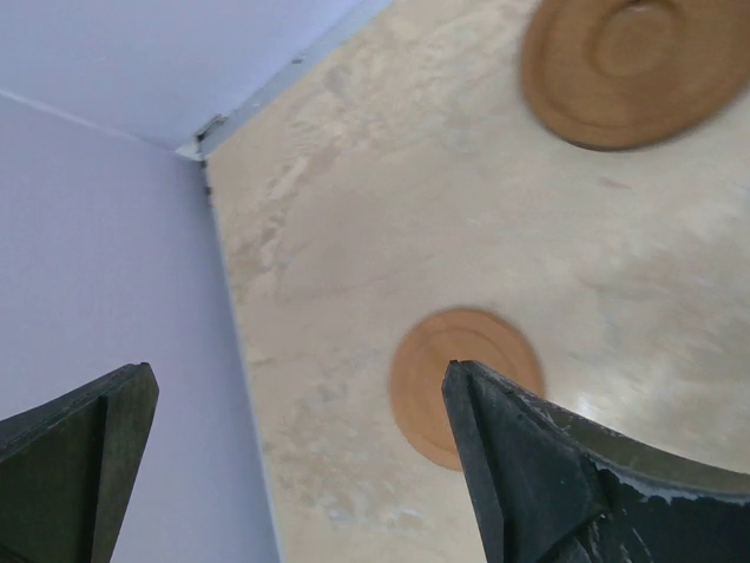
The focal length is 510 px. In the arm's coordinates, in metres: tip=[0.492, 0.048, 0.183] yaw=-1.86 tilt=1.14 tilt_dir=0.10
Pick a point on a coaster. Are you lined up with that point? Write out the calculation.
Coaster: pixel (635, 64)
Where the gripper would land if lowered vertically: (505, 376)
Error right in the image ≈ 0.077 m
Error up in the image ≈ 0.149 m
Image right, in the arm's axes = (cos(yaw), sin(yaw)) = (cos(-1.86), sin(-1.86)) = (-0.285, -0.958)
Image up, in the arm's axes = (-sin(yaw), cos(yaw)) = (0.958, -0.285)
Move = error right * image right + error up * image up = 0.077 * (-0.285, -0.958) + 0.149 * (0.958, -0.285) = (0.121, -0.116) m
New position = tip + move = (0.492, 0.048) + (0.121, -0.116) = (0.613, -0.068) m
Length of the move = sqrt(0.121^2 + (-0.116)^2) = 0.168 m
Lined up (within 0.02 m)? 0.168 >= 0.02, so no
